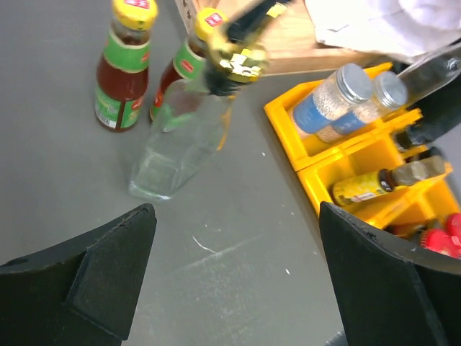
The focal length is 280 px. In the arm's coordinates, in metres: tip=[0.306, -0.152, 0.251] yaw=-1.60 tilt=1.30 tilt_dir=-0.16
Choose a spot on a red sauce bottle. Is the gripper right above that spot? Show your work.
Red sauce bottle: pixel (122, 72)
Where the gripper would land: (159, 256)
Offset right in the picture ~ -0.074 m
Offset up in the picture ~ 0.151 m
Picture right, in the arm's axes = (cos(yaw), sin(yaw)) = (cos(-1.60), sin(-1.60)) = (-0.029, -1.000)
Picture up, in the arm's axes = (-sin(yaw), cos(yaw)) = (1.000, -0.029)
Move = offset right * picture right + offset up * picture up = -0.074 * (-0.029, -1.000) + 0.151 * (1.000, -0.029) = (0.153, 0.070) m
Target = tip + move = (0.306, -0.152) + (0.153, 0.070) = (0.459, -0.082) m
Length of the move = sqrt(0.153**2 + 0.070**2) = 0.168 m
Lined up (within 0.02 m)? 0.168 >= 0.02, so no
